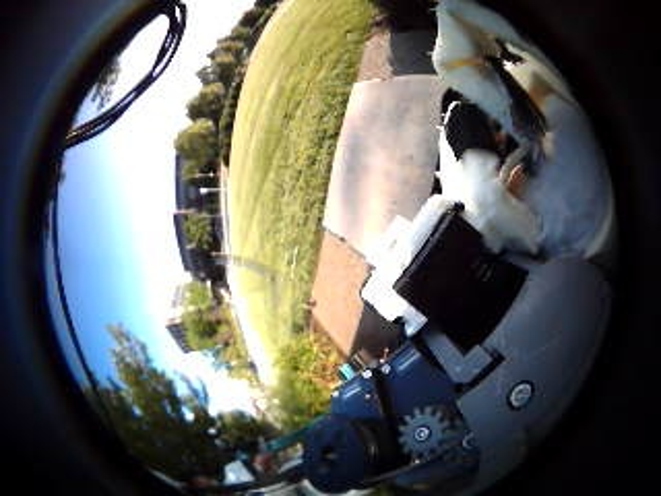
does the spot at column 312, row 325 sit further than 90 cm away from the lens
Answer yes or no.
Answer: yes
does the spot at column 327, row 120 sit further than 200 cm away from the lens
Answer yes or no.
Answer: no
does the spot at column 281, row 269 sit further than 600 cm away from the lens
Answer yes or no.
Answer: no
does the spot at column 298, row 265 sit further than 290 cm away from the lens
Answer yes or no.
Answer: no
